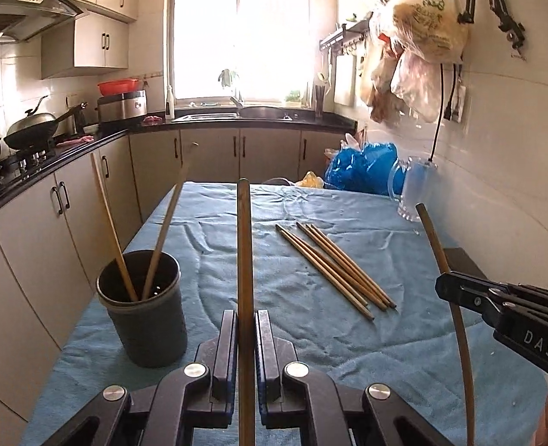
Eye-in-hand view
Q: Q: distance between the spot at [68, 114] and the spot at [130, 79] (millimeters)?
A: 1116 mm
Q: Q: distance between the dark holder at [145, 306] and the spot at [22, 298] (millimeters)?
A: 906 mm
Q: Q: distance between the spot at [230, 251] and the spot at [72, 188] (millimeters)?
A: 996 mm
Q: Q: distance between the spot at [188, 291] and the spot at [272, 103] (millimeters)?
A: 1980 mm
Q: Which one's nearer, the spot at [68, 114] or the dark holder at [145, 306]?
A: the dark holder at [145, 306]
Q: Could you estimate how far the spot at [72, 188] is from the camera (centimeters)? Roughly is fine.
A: 94 cm
